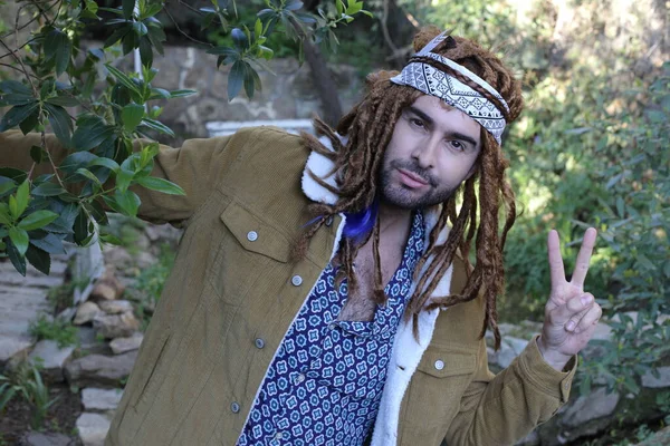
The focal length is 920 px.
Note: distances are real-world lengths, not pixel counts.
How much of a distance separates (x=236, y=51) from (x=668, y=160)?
1.95 m

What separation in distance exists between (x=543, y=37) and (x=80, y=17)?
200 inches

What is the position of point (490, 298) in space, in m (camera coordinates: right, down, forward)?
(0.40, 0.20, 2.38)

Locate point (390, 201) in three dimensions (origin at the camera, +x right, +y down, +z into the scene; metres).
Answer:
(0.13, -0.05, 2.24)

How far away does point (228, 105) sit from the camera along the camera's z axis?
8.20m

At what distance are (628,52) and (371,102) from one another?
13.7 feet

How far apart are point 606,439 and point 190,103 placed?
5.05 meters

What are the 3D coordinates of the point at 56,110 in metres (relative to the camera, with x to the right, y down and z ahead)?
(-0.52, -0.21, 1.72)

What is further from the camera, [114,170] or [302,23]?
[302,23]

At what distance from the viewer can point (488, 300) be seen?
2379 millimetres

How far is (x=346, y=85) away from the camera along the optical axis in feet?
27.5

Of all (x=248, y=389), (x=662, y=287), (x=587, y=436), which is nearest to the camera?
(x=248, y=389)

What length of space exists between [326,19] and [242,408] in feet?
3.18

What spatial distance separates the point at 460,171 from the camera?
225 centimetres

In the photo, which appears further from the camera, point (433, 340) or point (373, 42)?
point (373, 42)

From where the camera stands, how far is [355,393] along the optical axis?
2.33m

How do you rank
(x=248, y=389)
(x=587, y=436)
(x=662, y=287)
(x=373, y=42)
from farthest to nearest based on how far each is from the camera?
1. (x=373, y=42)
2. (x=587, y=436)
3. (x=662, y=287)
4. (x=248, y=389)

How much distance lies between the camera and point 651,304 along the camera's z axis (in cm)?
337

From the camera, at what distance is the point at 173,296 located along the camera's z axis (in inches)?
88.1

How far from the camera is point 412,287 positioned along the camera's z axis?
2.41m

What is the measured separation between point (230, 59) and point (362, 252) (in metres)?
0.62

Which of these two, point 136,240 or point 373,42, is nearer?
point 136,240

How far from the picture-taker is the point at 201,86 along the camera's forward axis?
8047 mm
